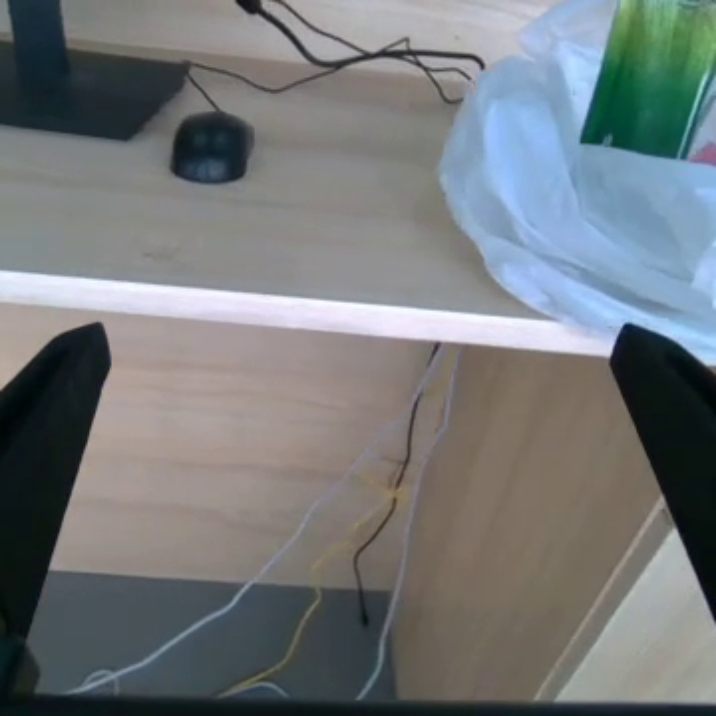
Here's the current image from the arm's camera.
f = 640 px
**Question:** Starting at the green drink bottle seen at (669, 72) in the picture, which direction, right or left, leads horizontally to the black mouse?
**Answer:** Left

**Question:** For a vector drawn from the green drink bottle seen at (669, 72) to the black mouse in image coordinates, does its horizontal component point right or left?
**Answer:** Left

**Question:** After exchanging the two side halves of this picture, would the left half contain the open white shopping bag seen at (677, 219)?
**Answer:** Yes

